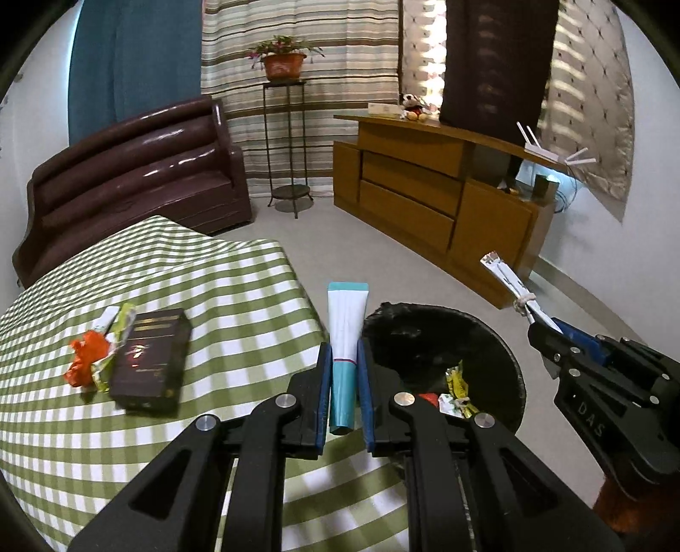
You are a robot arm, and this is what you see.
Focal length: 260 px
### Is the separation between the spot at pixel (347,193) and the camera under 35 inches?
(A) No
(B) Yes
A

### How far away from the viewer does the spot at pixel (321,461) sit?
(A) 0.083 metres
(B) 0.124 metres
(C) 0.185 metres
B

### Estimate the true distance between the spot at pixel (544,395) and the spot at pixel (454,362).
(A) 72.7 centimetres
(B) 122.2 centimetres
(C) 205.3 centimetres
A

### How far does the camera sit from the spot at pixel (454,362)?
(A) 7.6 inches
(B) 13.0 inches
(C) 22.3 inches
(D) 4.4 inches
B

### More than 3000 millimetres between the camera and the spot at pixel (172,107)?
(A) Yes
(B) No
B

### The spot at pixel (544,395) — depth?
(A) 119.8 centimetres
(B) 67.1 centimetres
B

